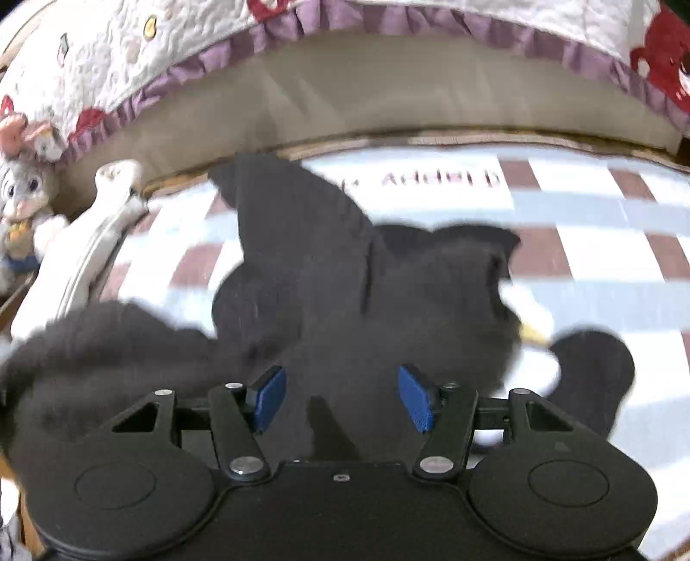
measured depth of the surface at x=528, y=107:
13 in
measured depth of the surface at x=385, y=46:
13 in
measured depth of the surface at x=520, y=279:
10 in
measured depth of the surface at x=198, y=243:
17 in
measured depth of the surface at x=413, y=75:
14 in
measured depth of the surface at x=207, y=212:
18 in
